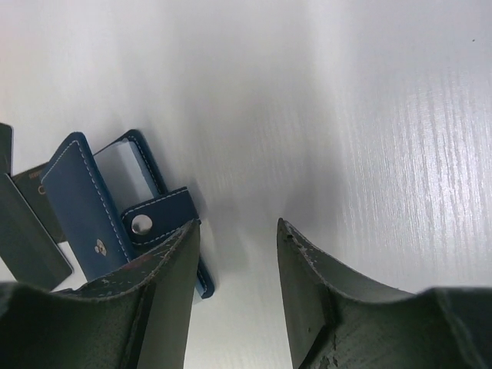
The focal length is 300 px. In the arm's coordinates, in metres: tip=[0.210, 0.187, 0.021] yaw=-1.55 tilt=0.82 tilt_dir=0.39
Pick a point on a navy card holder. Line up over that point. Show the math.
Navy card holder: at (108, 230)
Spot straight below the gripper: (245, 223)
Offset right in the image: about -0.050 m
Offset up in the image: about 0.001 m
Image right, in the arm's axes = (cos(yaw), sin(yaw)) = (cos(-1.55), sin(-1.55)) = (0.021, -1.000)
Image up, in the arm's axes = (-sin(yaw), cos(yaw)) = (1.000, 0.021)
Move = offset right * image right + offset up * image up = -0.050 * (0.021, -1.000) + 0.001 * (1.000, 0.021) = (0.000, 0.050) m
New position = tip + move = (0.210, 0.187) + (0.000, 0.050) = (0.210, 0.237) m
Length of the move = sqrt(0.000^2 + 0.050^2) = 0.050 m
Lined up before moving (within 0.02 m)? 0.050 >= 0.02, so no
